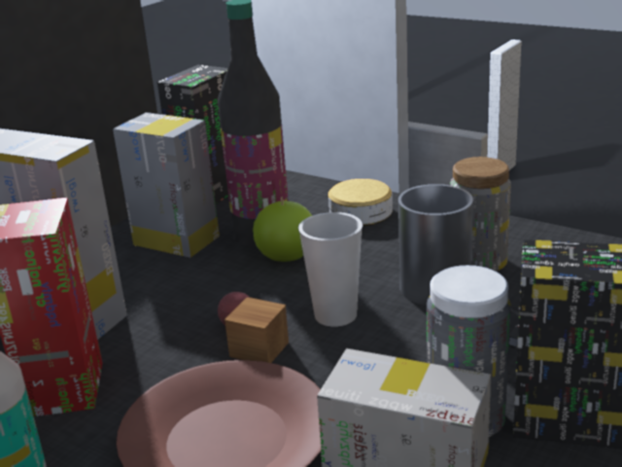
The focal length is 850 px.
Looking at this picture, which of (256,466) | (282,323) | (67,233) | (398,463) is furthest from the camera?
(282,323)

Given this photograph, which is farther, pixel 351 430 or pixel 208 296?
pixel 208 296

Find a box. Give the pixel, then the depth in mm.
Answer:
(402, 413), 646 mm

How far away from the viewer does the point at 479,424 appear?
0.66 metres

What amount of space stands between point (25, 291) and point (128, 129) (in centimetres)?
34.1

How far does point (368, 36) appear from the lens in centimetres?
237.3

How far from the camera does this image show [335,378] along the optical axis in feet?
2.26

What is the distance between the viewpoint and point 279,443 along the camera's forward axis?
0.74 meters

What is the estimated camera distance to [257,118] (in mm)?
1011

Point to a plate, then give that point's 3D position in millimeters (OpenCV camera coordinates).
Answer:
(224, 418), at (-79, 169, 776)

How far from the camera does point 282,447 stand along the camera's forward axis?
0.74 metres

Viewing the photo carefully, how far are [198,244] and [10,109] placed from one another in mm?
358

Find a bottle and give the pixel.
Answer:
(250, 127)

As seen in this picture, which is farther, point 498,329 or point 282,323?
point 282,323

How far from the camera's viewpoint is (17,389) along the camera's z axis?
67.1cm

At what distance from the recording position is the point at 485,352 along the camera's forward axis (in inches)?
27.05

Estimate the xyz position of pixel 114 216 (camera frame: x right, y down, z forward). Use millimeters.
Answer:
(-326, -28, 1407)

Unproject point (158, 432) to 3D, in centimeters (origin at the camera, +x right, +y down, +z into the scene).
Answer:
(-13.6, 17.8, 75.9)

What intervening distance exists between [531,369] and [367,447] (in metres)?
0.15

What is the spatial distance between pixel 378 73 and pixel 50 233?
178.9cm
